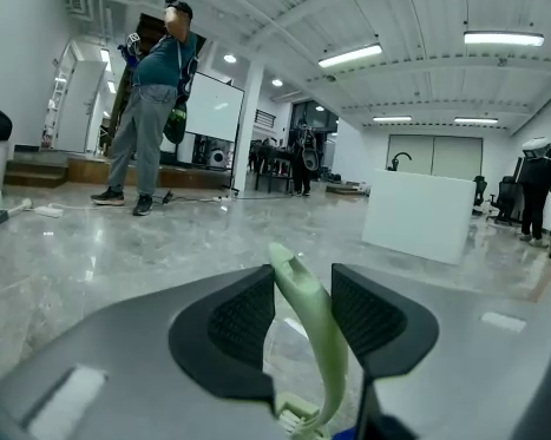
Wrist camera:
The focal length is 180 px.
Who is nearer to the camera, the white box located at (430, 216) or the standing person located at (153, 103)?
The white box is in front.
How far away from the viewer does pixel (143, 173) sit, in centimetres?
123 cm or so.
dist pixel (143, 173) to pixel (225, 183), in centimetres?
It comes to 183 cm.
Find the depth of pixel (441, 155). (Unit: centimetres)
366 cm or so.
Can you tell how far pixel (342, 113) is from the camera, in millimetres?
The camera is 4439 mm from pixel (342, 113).
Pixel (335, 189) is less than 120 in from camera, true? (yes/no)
no
